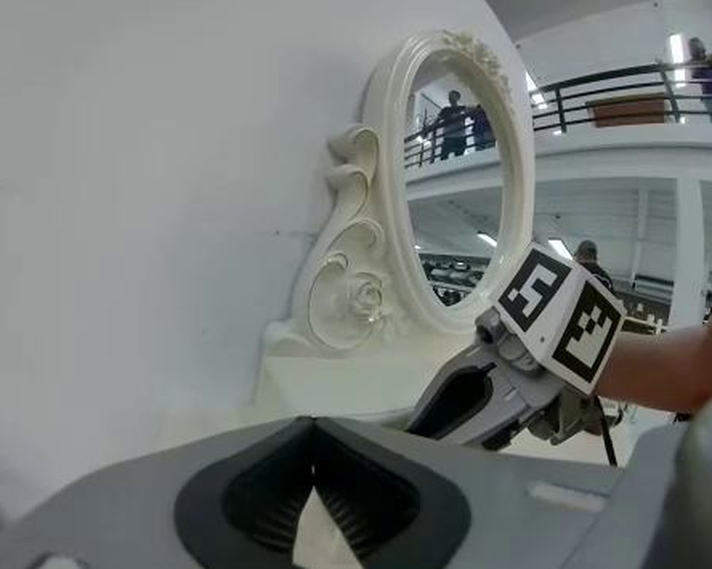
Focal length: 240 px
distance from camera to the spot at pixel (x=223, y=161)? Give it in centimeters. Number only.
25.6
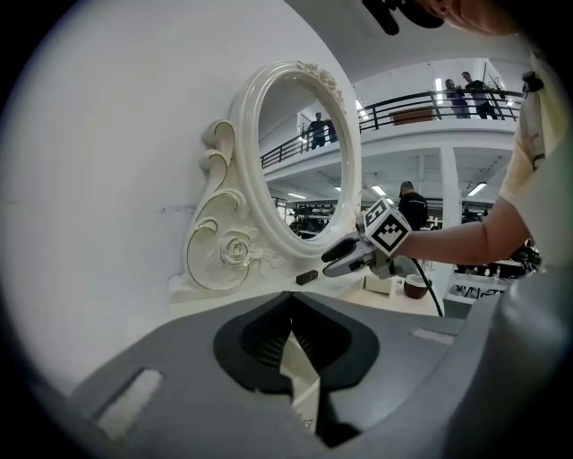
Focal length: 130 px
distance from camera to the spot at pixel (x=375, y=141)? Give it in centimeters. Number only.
205.2
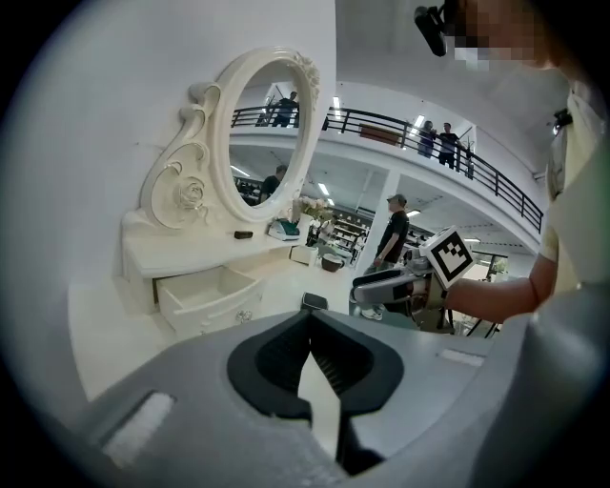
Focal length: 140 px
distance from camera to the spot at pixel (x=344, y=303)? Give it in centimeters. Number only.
41.6
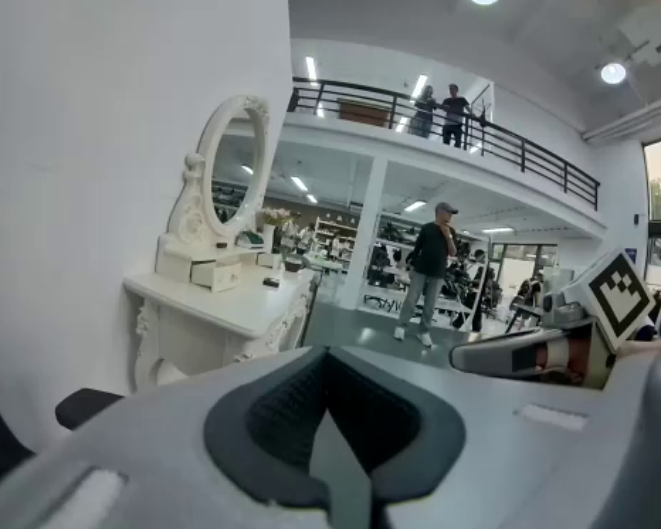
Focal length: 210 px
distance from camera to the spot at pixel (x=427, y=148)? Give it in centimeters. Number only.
283.4
